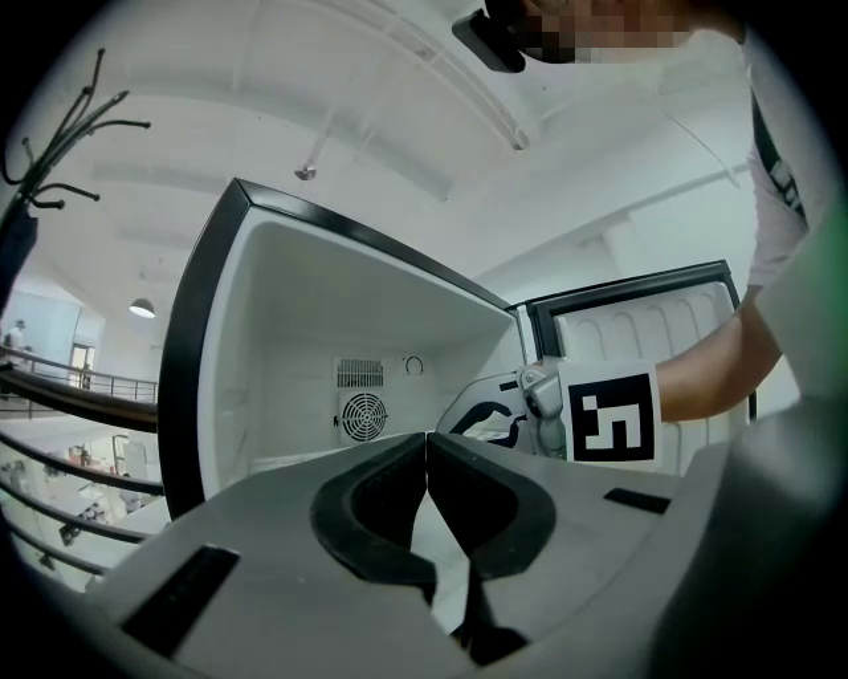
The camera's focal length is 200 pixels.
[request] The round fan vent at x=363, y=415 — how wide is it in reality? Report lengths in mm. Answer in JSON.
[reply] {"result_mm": 84}
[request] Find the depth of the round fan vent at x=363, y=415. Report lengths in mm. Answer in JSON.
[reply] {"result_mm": 328}
